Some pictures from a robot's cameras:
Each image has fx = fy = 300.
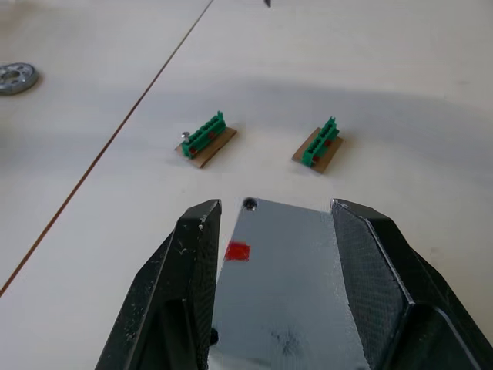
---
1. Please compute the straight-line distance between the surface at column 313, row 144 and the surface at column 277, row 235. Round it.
0.11 meters
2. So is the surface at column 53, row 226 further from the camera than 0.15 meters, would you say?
Yes
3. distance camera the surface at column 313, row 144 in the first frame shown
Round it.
0.24 meters
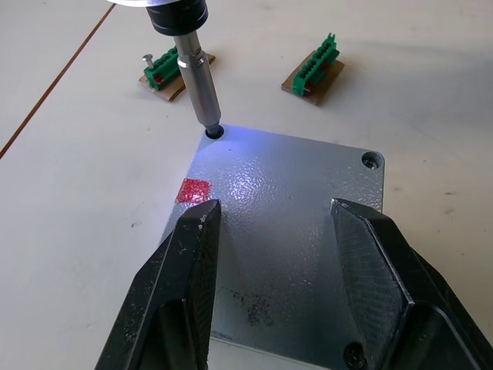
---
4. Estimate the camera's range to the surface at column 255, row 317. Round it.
0.08 meters
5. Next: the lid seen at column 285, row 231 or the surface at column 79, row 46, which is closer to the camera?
The lid seen at column 285, row 231
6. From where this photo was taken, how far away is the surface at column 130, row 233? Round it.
0.16 meters
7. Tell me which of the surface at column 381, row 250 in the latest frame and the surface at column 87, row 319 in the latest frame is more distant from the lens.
The surface at column 87, row 319 in the latest frame
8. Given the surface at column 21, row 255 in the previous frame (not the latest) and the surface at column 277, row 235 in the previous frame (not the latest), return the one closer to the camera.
The surface at column 277, row 235 in the previous frame (not the latest)
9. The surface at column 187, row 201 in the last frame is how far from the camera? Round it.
0.10 meters
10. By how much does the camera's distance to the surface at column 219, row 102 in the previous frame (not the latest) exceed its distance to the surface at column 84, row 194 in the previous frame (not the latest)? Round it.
0.06 meters
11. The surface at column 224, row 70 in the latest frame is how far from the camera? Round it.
0.22 meters
